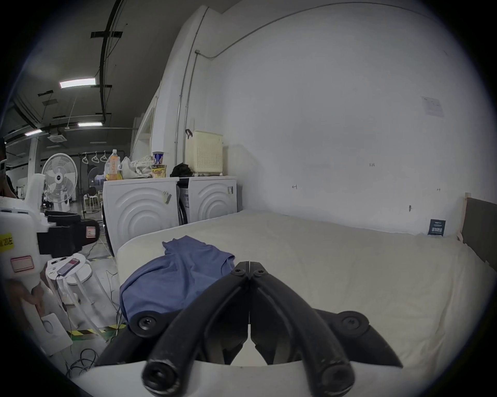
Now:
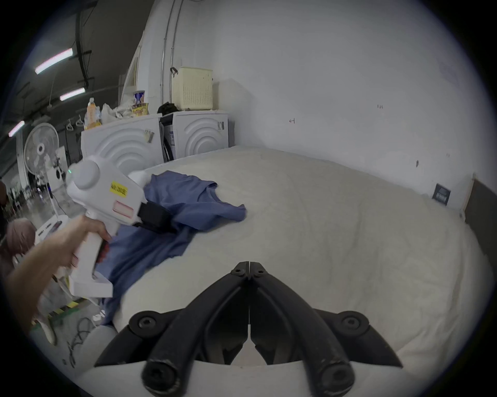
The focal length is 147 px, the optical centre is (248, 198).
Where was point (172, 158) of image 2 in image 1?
[186, 220]
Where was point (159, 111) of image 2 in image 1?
[175, 173]
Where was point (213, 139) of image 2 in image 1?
[223, 203]
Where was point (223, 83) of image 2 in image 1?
[232, 148]
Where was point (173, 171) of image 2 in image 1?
[192, 237]
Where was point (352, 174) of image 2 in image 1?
[348, 233]
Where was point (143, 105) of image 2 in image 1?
[161, 166]
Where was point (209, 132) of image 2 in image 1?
[220, 196]
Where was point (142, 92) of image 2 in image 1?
[161, 154]
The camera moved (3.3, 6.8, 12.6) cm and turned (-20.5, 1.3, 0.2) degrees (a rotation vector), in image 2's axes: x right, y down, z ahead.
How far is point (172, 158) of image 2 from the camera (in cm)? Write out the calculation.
In image 1: (186, 220)
Lens distortion: too large to triangulate
Depth ~ 102.1 cm
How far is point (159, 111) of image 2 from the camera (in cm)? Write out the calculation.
In image 1: (175, 173)
Lens distortion: too large to triangulate
Depth ~ 101.7 cm
